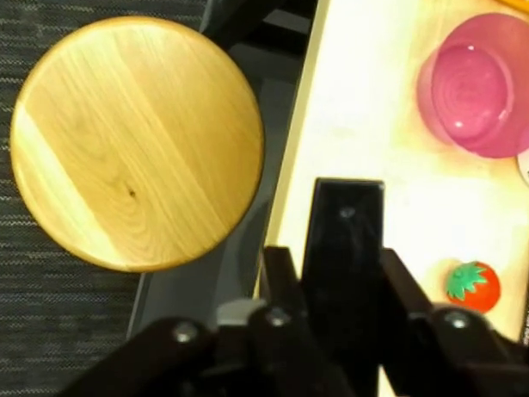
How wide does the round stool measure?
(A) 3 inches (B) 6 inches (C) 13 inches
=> C
